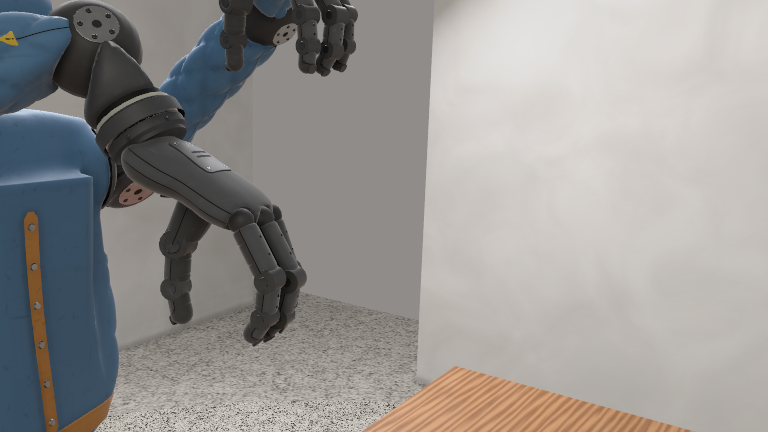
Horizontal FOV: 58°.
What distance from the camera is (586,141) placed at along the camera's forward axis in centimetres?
268.3

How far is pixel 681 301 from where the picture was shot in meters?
2.575

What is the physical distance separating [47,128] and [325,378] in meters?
2.543

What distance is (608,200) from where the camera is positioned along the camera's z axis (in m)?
2.669

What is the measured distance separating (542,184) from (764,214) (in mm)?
803

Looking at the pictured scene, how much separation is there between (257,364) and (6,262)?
2673 millimetres

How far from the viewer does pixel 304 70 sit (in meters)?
0.589

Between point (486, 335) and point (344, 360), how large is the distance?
2.688 feet

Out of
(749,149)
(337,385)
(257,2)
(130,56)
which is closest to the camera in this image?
(130,56)

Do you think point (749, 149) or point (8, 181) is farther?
point (749, 149)

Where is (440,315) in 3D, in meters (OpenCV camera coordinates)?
(0.259, 0.456, 3.152)

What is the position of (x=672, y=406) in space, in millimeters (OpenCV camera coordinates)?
(1111, 734, 2646)

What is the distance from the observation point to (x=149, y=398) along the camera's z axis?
299.7 centimetres

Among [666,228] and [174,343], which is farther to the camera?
[174,343]

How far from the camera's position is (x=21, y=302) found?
33.06 inches

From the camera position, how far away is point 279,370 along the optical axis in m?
3.338

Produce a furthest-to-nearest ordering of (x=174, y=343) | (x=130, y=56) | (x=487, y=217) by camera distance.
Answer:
(x=174, y=343) > (x=487, y=217) > (x=130, y=56)

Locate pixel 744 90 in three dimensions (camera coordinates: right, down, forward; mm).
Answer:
(1242, -432, 2367)

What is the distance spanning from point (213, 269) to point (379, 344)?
1.069 metres

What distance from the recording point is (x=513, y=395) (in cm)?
146.5

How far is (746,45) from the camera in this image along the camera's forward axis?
7.695 ft

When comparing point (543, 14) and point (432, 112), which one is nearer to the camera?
point (543, 14)

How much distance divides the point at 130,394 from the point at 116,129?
9.331ft
